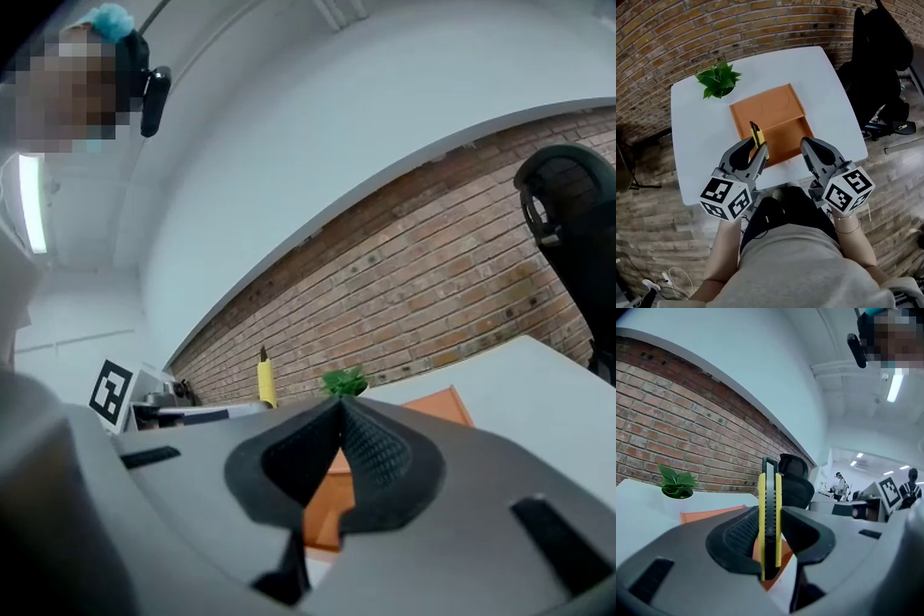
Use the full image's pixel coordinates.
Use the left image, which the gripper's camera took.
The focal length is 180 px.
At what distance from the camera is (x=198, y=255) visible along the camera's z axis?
45.67 inches

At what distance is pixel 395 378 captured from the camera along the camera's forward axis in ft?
2.164

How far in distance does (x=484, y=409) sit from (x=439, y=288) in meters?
0.438

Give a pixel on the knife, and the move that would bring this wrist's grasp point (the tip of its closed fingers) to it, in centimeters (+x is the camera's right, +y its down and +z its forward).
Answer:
[266,378], offset (-5.5, 1.8, 7.0)

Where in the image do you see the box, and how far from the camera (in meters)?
[434, 410], 0.227 meters

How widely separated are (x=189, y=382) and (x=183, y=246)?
62.12 inches

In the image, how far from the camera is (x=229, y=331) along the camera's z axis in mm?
1264

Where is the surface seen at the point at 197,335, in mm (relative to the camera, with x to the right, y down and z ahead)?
(-1019, 245, 1594)

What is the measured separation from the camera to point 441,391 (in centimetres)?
25.7

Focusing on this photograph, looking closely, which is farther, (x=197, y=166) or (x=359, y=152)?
(x=197, y=166)

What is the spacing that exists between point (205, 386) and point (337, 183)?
201.5cm

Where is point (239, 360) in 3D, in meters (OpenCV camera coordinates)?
(-0.493, 0.365, 1.254)

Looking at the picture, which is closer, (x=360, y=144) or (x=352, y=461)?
(x=352, y=461)

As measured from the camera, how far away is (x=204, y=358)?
159.2 centimetres

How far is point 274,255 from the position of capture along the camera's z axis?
32.51 inches

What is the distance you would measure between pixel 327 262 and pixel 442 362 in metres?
0.636

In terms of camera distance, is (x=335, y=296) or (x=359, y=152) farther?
(x=335, y=296)

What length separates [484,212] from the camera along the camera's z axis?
40.7 cm

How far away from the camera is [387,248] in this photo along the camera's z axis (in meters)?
0.631
